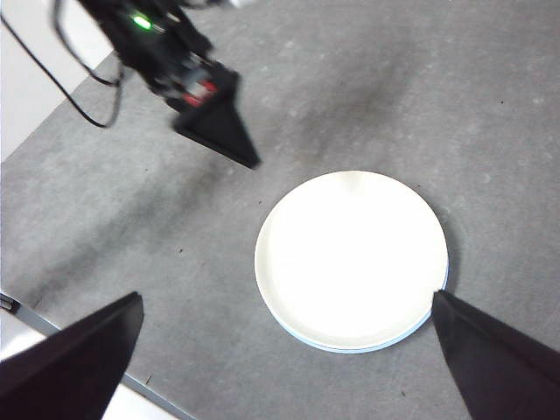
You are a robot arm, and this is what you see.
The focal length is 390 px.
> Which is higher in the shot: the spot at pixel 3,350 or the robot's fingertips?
the robot's fingertips
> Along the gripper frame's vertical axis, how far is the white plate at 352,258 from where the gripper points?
down 5.5 in
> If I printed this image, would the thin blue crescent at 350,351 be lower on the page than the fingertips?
yes
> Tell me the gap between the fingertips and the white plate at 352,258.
approximately 12.9 in
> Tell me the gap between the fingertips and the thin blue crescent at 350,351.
approximately 11.0 in
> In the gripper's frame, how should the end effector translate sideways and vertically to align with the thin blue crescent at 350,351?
right 2.3 in and down 7.5 in
